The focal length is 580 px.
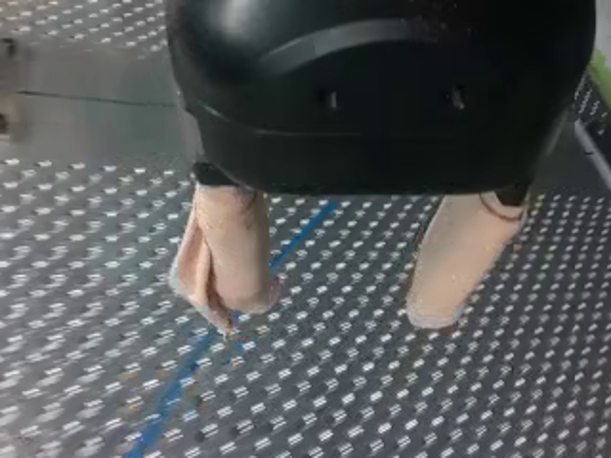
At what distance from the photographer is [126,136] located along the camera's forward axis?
43.0cm

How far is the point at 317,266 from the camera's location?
16.69 inches

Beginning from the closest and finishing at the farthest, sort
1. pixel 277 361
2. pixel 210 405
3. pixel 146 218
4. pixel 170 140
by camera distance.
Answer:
1. pixel 210 405
2. pixel 277 361
3. pixel 146 218
4. pixel 170 140

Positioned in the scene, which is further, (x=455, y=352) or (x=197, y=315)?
(x=455, y=352)

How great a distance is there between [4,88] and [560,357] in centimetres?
45.3

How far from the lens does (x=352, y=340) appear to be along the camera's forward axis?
0.392m

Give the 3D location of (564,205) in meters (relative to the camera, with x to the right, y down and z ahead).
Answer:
(0.250, -0.023, 0.560)

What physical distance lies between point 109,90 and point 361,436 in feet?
1.001

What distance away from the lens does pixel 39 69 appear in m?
0.433

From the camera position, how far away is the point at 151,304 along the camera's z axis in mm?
361

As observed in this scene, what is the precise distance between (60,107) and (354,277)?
0.806 feet

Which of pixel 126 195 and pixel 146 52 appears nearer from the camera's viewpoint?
pixel 126 195

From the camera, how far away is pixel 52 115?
16.45 inches

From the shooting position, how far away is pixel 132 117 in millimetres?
441

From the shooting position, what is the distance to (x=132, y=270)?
37.2 cm

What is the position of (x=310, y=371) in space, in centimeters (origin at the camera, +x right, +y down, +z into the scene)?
(0.3, 9.1, 36.9)

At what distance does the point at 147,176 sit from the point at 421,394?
0.799ft

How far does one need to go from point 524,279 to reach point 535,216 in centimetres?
8.6

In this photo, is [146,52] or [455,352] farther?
[146,52]

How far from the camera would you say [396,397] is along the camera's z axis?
37.6 cm

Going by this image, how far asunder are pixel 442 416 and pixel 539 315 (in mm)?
143

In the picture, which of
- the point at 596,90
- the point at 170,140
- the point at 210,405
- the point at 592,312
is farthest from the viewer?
the point at 596,90

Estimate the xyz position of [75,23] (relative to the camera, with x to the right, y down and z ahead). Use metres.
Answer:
(-0.182, -0.163, 0.470)
